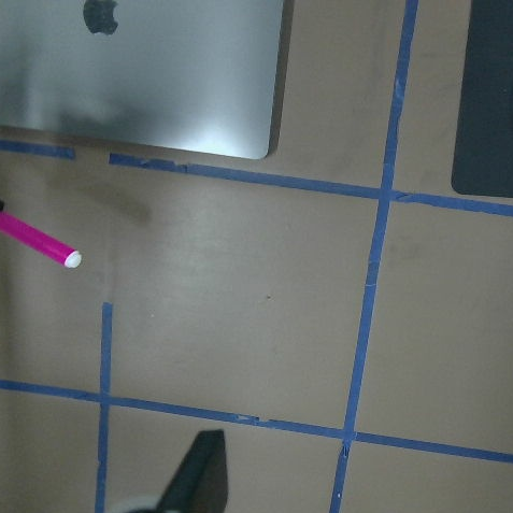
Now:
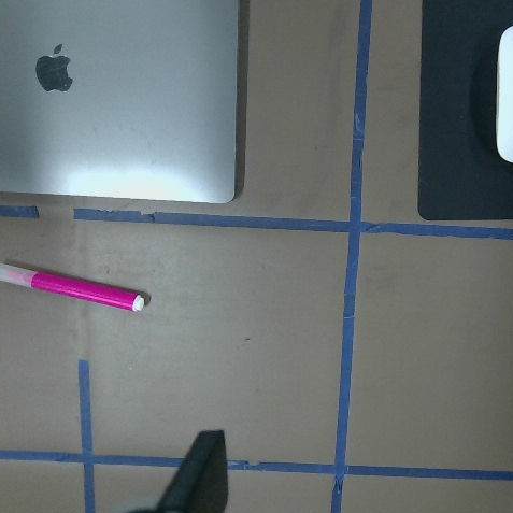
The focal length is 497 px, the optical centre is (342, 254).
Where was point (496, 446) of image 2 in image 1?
[506, 429]
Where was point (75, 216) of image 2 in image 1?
[111, 161]
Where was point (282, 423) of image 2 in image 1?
[295, 383]
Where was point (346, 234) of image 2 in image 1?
[376, 201]
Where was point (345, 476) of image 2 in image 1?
[353, 442]
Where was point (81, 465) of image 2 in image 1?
[97, 404]
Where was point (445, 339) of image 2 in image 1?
[466, 316]
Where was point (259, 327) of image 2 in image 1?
[281, 287]
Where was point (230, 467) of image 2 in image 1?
[241, 422]
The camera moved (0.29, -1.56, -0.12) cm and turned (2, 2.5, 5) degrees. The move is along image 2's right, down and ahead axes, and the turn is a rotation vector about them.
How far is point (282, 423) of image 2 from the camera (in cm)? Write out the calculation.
Match in image 1: (295, 383)
Lens distortion: small
Without the rotation = (295, 383) rotated by (-2, -2.5, -5) degrees = (285, 407)
Shift in y = 407 - 423 = -16 px
Pixels from centre = 407 - 254 = 153 px
Depth = (focal length * move down - pixels from centre * move ahead) / shift = (497 * (-1.56) - 153 * (-0.12)) / (-16) = (-775.32 - (-18.36)) / (-16) = -756.96 / (-16) = 47.3 cm
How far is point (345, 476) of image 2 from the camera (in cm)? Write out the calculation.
Match in image 1: (353, 442)
Lens distortion: small
Without the rotation = (353, 442) rotated by (-2, -2.5, -5) degrees = (349, 461)
Shift in y = 461 - 476 = -15 px
Pixels from centre = 461 - 254 = 207 px
Depth = (focal length * move down - pixels from centre * move ahead) / shift = (497 * (-1.56) - 207 * (-0.12)) / (-15) = (-775.32 - (-24.84)) / (-15) = -750.48 / (-15) = 50.0 cm
